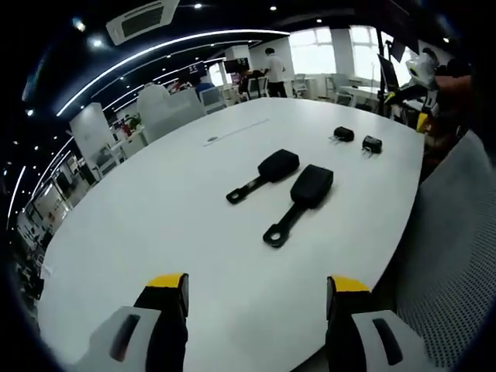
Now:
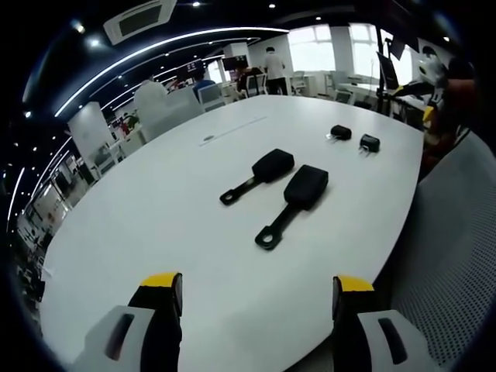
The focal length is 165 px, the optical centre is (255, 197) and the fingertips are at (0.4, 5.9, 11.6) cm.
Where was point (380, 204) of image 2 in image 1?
[382, 205]
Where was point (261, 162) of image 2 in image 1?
[267, 162]
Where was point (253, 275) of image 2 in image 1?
[260, 273]
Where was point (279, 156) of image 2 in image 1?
[284, 157]
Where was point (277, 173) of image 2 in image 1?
[283, 173]
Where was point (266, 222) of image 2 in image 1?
[274, 221]
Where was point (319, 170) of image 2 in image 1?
[325, 170]
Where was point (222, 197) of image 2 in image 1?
[229, 196]
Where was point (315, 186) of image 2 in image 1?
[320, 185]
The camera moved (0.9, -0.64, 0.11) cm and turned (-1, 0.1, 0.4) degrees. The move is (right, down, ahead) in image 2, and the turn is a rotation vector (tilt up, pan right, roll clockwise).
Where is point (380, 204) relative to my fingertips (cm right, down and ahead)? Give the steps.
Match in image 1: (382, 205)
Lens distortion: too large to triangulate
Depth ≈ 21.3 cm
Right of the camera ≈ 20.4 cm
Down from the camera ≈ 1.2 cm
Offset = (right, down, depth) − fingertips = (20.4, 1.2, 21.3) − (0.4, 5.9, 11.6) = (20.0, -4.7, 9.7) cm
Between the fingers? no
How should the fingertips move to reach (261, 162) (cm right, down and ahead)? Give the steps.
Match in image 1: (267, 162)
Lens distortion: small
Without the rotation = (267, 162) rotated by (1, -0.1, -0.4) degrees = (267, 159)
Disparity in x = 267 − 261 = 6 px, too small to triangulate
Depth ≈ 31.0 cm
Right of the camera = (x − centre x) × depth ÷ focal length = (261 − 255) × 31.0 ÷ 165 = 1.1 cm
Down from the camera = (y − centre y) × depth ÷ focal length = (162 − 197) × 31.0 ÷ 165 = -6.6 cm
Offset = (right, down, depth) − fingertips = (1.1, -6.6, 31.0) − (0.4, 5.9, 11.6) = (0.7, -12.5, 19.4) cm
Between the fingers? no
